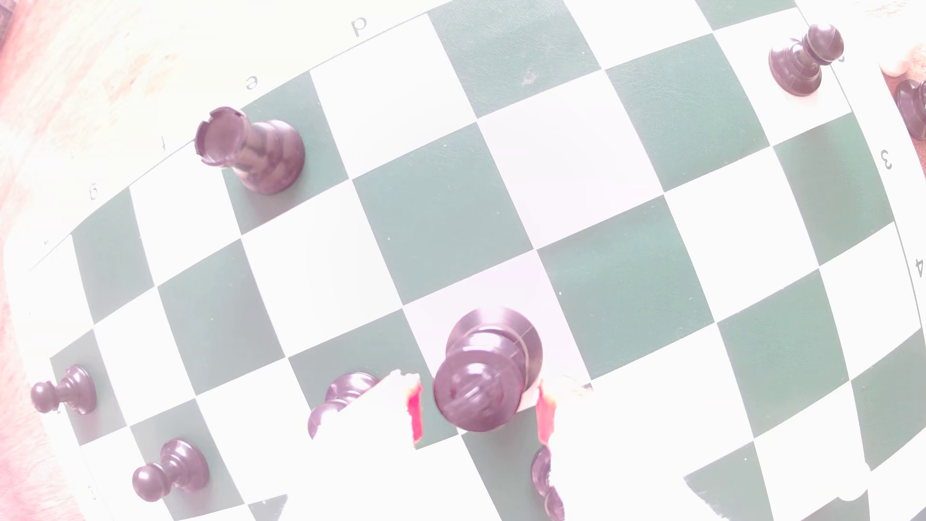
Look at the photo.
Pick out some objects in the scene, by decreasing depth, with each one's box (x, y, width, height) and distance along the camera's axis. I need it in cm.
- black chess pawn: [30, 365, 66, 50], 15.7 cm
- black chess pawn: [132, 438, 77, 64], 15.2 cm
- green white chessboard: [5, 0, 921, 521], 14.9 cm
- black chess pawn: [194, 107, 111, 88], 14.3 cm
- black chess pawn: [768, 24, 76, 72], 13.8 cm
- black chess pawn: [434, 308, 109, 124], 11.8 cm

